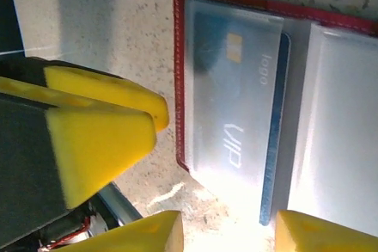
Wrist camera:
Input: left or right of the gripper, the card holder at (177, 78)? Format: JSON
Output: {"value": "left"}
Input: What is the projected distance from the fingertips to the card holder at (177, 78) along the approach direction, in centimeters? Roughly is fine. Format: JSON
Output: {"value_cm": 10}
